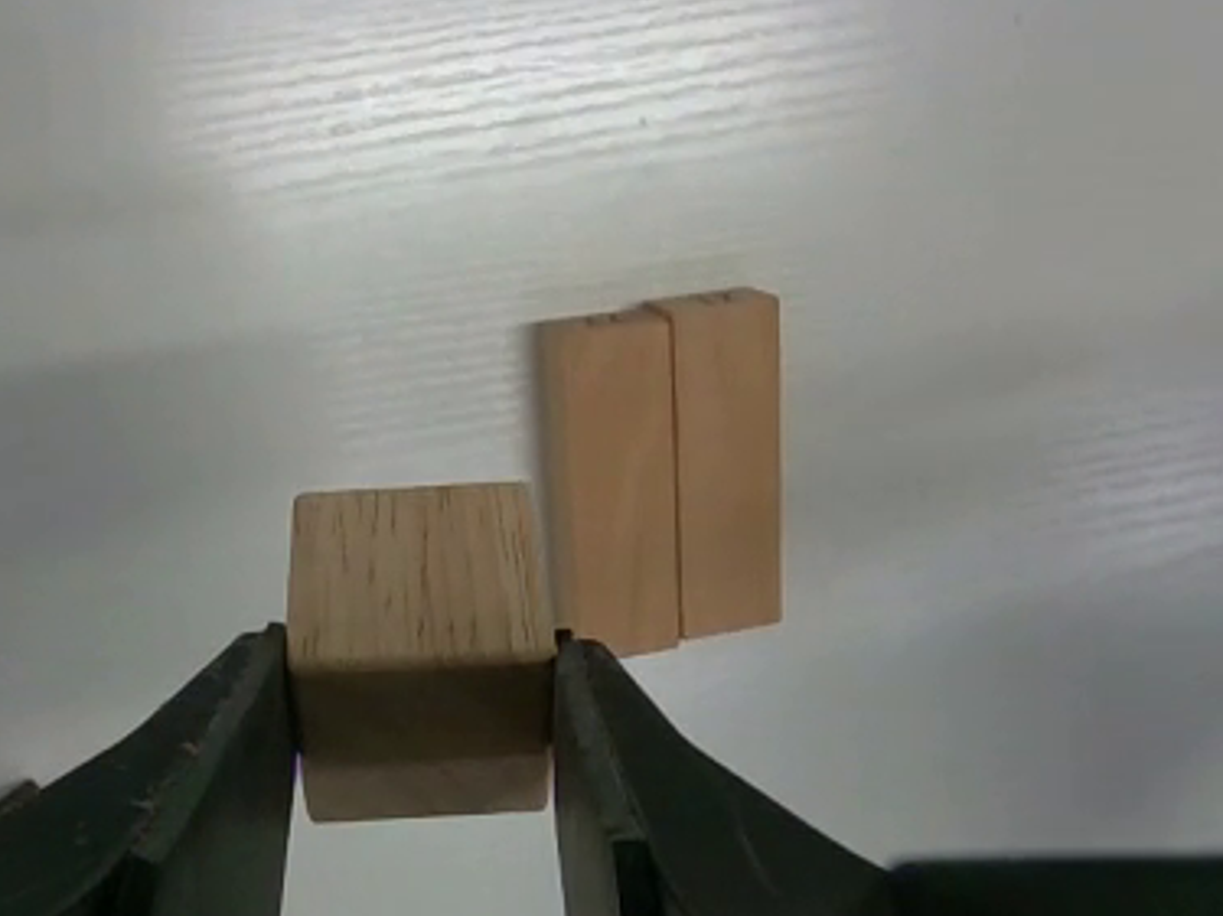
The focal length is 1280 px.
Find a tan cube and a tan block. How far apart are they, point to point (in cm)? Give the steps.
Tan cube: at (419, 624), depth ≈ 13.8 cm
Tan block: at (608, 422), depth ≈ 26.6 cm
Offset in the image plane ≈ 4.5 cm
Depth offset = 26.6 - 13.8 = 12.8 cm
Straight-line distance = √(offset in the image plane² + depth offset²) = √(4.5² + 12.8²) = 13.6 cm
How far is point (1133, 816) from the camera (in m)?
0.357
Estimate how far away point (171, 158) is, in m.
0.240
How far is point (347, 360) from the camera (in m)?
0.261
